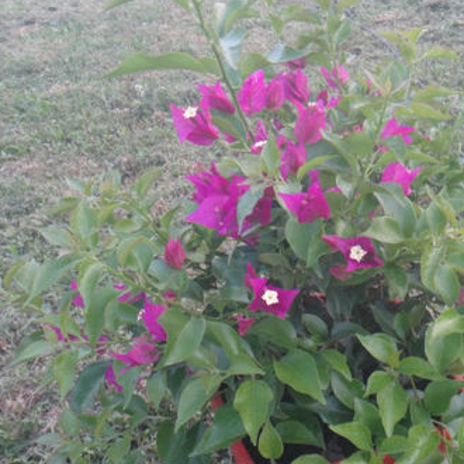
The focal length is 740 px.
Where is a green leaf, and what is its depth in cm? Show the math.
Position in the image: (165, 63)
Opposite edges: (107, 75), (215, 63)
Size in the image = sqrt((215 - 107)^2 + (75 - 63)^2) = 109 px
Real size ≈ 9.3 cm
Distance = focal length * real size / size in the image = 740 * 9.3 / 109 = 63.1 cm
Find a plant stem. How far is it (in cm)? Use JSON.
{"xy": [204, 27], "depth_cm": 63.3}
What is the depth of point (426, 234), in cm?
65.9
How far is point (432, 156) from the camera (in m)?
0.782
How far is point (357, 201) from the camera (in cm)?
72.4
